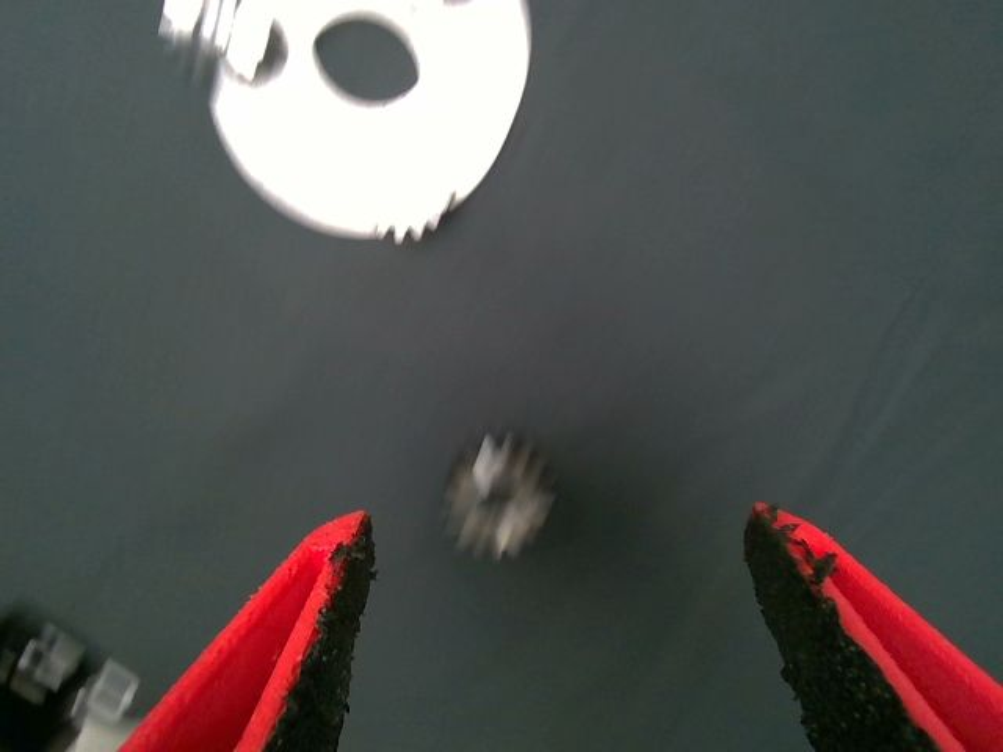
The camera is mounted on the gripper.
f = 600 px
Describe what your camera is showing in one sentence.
Two red gripper fingers with worn black inner surfaces are open on either side of a small, blurry gear on a dark grey surface, with a bright round plate with holes and some teeth at the top and a blurry dark object with clear parts at the lower left.

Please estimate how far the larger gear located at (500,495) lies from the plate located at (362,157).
Roughly 17.0 centimeters

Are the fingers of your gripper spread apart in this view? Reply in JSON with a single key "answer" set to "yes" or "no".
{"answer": "yes"}

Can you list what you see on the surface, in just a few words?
small gear, bright round toothed plate, blurry dark object with clear parts

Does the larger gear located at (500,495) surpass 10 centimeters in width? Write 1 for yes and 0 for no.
0

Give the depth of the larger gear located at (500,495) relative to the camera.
Roughly 29.4 centimeters

